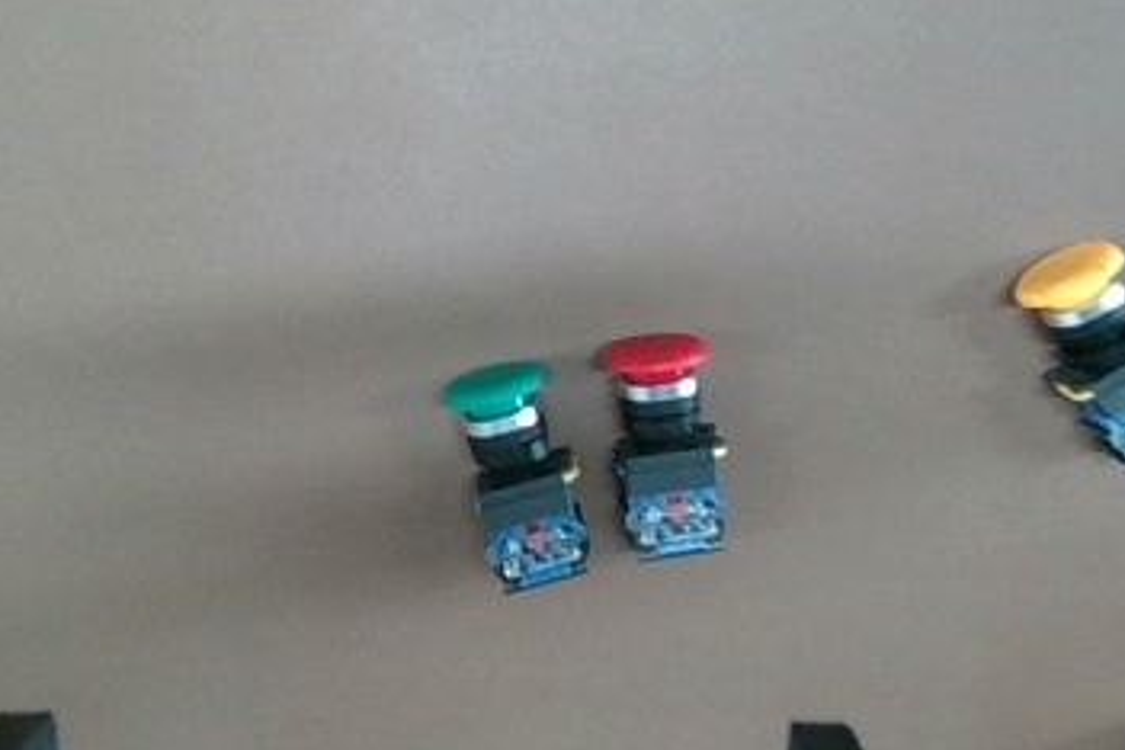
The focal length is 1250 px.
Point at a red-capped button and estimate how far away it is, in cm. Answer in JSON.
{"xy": [642, 360], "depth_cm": 44.6}
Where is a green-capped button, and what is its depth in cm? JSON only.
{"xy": [491, 392], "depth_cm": 44.5}
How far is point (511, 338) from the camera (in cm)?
46.7
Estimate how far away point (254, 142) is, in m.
0.454
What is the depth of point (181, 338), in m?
0.463
